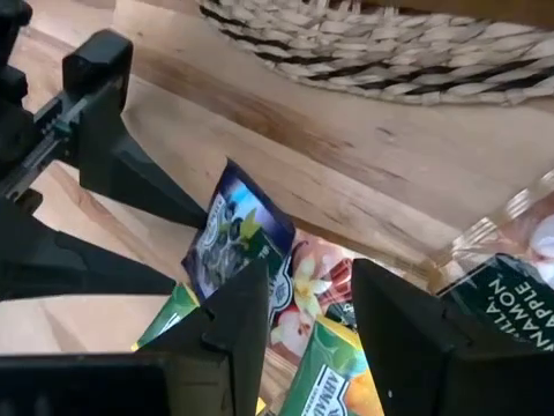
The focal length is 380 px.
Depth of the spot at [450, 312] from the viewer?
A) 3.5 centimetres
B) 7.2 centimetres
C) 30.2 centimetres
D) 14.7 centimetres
B
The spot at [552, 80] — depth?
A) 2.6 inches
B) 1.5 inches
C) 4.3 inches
C
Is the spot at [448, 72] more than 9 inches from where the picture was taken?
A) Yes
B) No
B
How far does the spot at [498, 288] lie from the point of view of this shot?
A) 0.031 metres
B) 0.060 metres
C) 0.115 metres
C
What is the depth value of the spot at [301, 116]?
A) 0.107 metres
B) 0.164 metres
B
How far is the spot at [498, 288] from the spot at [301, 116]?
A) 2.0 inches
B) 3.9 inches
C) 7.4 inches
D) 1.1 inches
B
